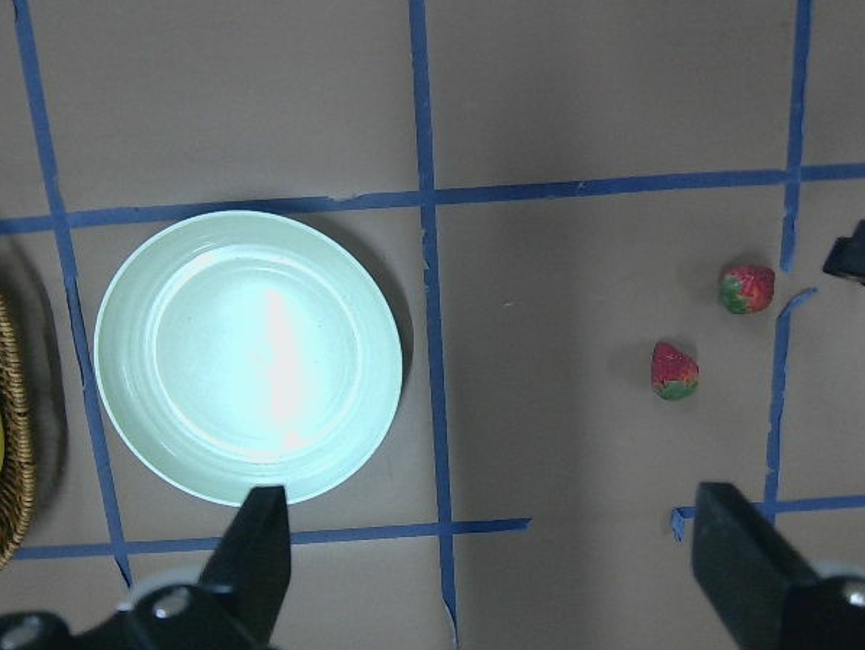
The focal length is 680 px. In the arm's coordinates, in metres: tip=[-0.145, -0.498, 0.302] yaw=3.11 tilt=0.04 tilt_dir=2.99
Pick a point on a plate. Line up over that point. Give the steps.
Plate: pixel (248, 343)
Spot straight below the gripper: (451, 301)
Gap right in the picture ≈ -0.135 m
Gap up in the picture ≈ -0.025 m
Picture right, in the arm's axes = (cos(yaw), sin(yaw)) = (cos(3.11), sin(3.11)) = (-1.000, 0.032)
Picture up, in the arm's axes = (-sin(yaw), cos(yaw)) = (-0.032, -1.000)
Move = gap right × picture right + gap up × picture up = -0.135 × (-1.000, 0.032) + (-0.025) × (-0.032, -1.000) = (0.136, 0.021) m
Target = tip + move = (-0.145, -0.498) + (0.136, 0.021) = (-0.009, -0.477) m
Length of the move = √(0.136² + 0.021²) = 0.138 m
Lined up before moving (within 0.02 m)? 0.138 ≥ 0.02, so no
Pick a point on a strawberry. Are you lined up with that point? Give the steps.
Strawberry: pixel (676, 372)
Spot straight below the gripper: (451, 301)
Gap right in the picture ≈ 0.147 m
Gap up in the picture ≈ -0.045 m
Picture right, in the arm's axes = (cos(yaw), sin(yaw)) = (cos(3.11), sin(3.11)) = (-1.000, 0.032)
Picture up, in the arm's axes = (-sin(yaw), cos(yaw)) = (-0.032, -1.000)
Move = gap right × picture right + gap up × picture up = 0.147 × (-1.000, 0.032) + (-0.045) × (-0.032, -1.000) = (-0.146, 0.050) m
Target = tip + move = (-0.145, -0.498) + (-0.146, 0.050) = (-0.291, -0.448) m
Length of the move = √((-0.146)² + 0.050²) = 0.154 m
Lined up (within 0.02 m)? 0.154 ≥ 0.02, so no
